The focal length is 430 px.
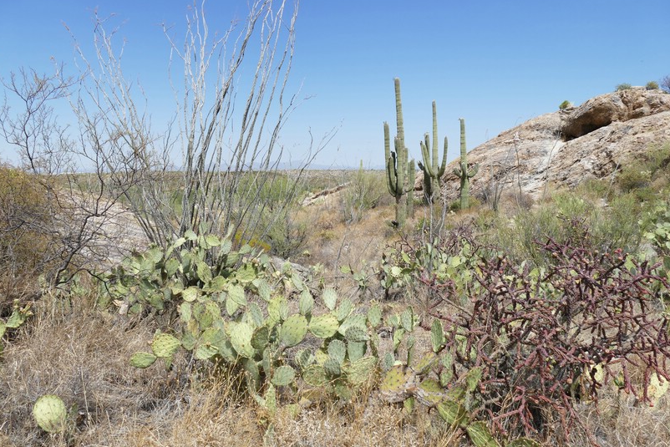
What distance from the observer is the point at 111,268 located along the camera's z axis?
312 cm

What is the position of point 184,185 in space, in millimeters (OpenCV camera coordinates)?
(-1338, -333, 3746)

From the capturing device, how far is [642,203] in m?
8.43

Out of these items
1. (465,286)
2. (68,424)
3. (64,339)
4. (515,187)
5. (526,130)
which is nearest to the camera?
(68,424)

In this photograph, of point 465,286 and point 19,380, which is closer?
point 19,380

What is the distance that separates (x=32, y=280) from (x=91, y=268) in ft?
1.28

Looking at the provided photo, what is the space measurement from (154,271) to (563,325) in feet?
8.23

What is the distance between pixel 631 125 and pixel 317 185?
15.6 metres

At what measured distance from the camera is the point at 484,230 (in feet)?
22.0

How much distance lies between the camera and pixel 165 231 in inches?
142

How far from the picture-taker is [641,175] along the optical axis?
10.5m

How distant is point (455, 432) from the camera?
1832mm

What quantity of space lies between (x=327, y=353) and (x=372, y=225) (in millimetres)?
10206

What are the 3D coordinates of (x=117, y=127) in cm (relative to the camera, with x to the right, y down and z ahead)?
(-178, -78, 343)

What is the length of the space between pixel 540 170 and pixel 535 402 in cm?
1442

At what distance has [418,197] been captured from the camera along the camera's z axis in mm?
15996

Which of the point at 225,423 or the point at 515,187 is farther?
the point at 515,187

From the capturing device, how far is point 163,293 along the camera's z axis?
289 cm

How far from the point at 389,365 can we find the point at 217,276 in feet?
5.48

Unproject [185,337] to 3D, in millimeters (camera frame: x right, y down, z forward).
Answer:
(-778, 593, 2205)

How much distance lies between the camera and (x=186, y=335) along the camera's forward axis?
2.21 meters

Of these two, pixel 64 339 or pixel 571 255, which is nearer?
pixel 571 255

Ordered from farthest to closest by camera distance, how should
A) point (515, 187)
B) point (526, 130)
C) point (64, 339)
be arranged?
point (526, 130) > point (515, 187) > point (64, 339)
